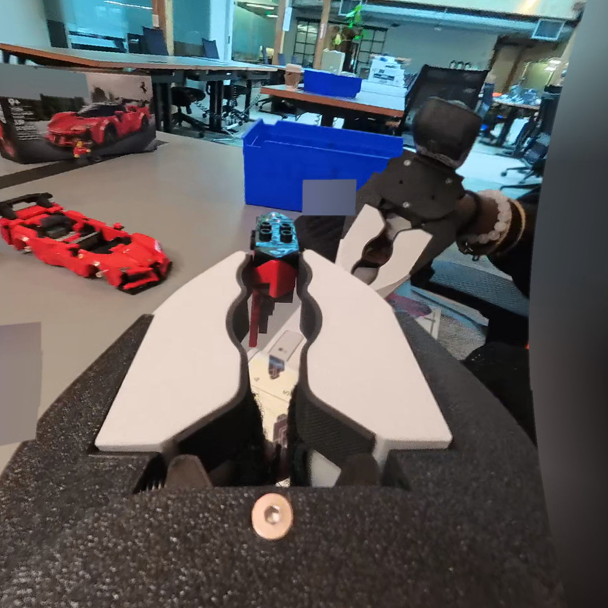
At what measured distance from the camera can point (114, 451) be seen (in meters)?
0.062

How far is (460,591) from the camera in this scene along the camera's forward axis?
0.047m

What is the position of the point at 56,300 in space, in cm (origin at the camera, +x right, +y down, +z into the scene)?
(-21.5, -0.4, 27.8)

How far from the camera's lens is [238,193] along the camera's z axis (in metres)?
0.567

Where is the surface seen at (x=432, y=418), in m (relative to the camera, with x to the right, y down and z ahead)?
(0.025, 0.022, 0.072)

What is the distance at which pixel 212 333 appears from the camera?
0.087 metres

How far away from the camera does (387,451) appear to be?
6.7cm

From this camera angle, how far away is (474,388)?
7.8 cm

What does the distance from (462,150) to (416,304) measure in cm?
17.1

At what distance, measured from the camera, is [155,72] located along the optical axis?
2.515 metres

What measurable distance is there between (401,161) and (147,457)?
1.075 ft

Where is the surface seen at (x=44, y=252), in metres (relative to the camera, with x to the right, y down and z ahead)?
(-0.251, -0.051, 0.305)

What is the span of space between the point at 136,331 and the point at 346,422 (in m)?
0.057

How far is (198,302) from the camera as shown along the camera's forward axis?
9.7 cm

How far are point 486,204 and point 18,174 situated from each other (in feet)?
2.126

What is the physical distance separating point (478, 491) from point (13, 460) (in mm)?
82

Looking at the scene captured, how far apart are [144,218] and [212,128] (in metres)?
4.284

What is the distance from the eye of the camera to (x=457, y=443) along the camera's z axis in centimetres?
6.8
